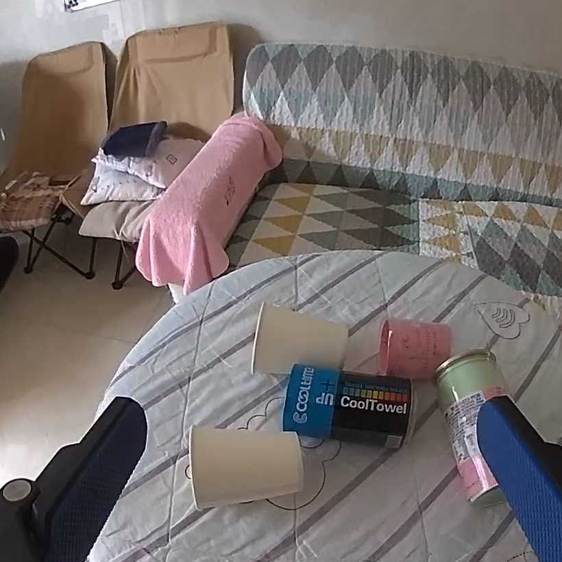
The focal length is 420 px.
### If the pink cup were shoved to the right across the picture, would it head toward the edge or the middle?
the edge

### Suppose the picture is rotated 270 degrees counterclockwise. Is the pink cup then in the bottom or top half?
bottom

